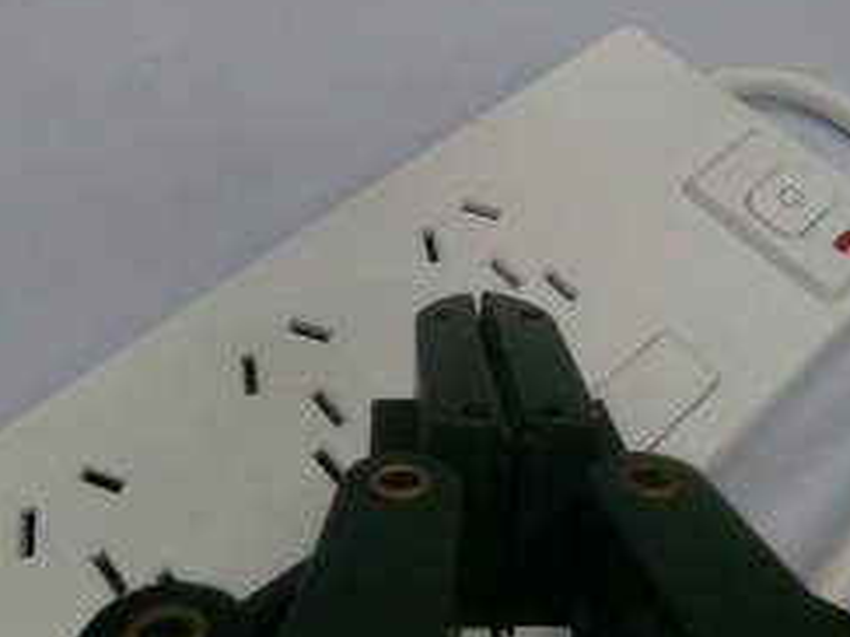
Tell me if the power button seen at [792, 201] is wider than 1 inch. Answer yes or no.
No.

